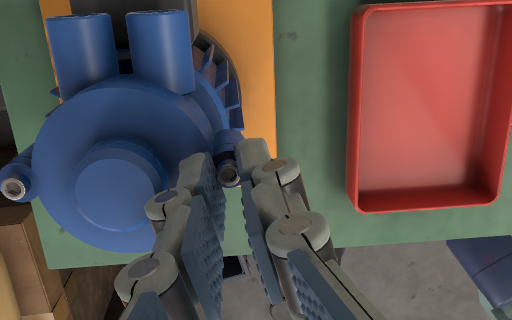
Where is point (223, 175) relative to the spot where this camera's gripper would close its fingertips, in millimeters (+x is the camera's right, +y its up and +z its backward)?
(-4, 6, -18)

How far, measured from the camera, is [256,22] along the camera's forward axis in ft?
1.04

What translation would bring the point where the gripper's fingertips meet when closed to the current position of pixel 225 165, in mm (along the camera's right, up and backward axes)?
(-3, 10, -13)

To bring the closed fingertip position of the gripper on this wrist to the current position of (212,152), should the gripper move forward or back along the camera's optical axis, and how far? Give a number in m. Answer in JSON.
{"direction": "forward", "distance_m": 0.022}

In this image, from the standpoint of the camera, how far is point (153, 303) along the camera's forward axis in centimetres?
10.2

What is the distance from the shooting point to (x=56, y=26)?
183mm

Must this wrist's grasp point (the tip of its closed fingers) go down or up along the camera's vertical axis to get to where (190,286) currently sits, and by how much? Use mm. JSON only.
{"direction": "down", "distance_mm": 24}

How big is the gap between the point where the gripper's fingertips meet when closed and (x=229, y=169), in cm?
1.9

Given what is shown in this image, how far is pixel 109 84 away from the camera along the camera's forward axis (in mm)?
181

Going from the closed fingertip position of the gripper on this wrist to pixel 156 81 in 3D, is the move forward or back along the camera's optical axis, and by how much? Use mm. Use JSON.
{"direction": "forward", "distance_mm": 23}

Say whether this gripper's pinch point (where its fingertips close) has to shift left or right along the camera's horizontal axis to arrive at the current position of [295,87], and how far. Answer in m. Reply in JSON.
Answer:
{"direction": "right", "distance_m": 0.041}

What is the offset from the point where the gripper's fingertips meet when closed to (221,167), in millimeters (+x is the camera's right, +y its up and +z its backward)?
(-4, 9, -13)

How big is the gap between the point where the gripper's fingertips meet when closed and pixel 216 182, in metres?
0.01

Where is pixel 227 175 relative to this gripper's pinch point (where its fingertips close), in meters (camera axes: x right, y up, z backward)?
(-0.002, 0.006, -0.018)

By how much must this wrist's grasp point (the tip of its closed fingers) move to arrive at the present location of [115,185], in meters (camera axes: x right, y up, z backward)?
(-0.044, 0.003, -0.001)

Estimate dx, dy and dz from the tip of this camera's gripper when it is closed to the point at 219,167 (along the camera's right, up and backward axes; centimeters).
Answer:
(-0.5, 0.9, -1.5)

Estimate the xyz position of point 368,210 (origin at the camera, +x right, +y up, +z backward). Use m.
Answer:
(0.091, -0.041, -0.361)
